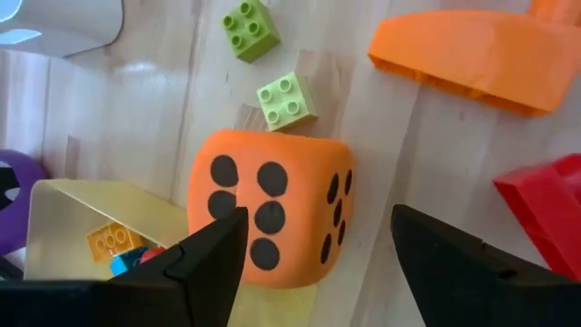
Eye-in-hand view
### If a perception system reported the red block at <545, 209>'s side relative to the gripper in the camera view with left and right swapped by a bug, which side would it report, right or left?
left

### If a sheet slid horizontally across the camera's lens and covered the red block at <545, 209> before the orange foam die at <273, 209>, which side did it come in from, left or right?
right

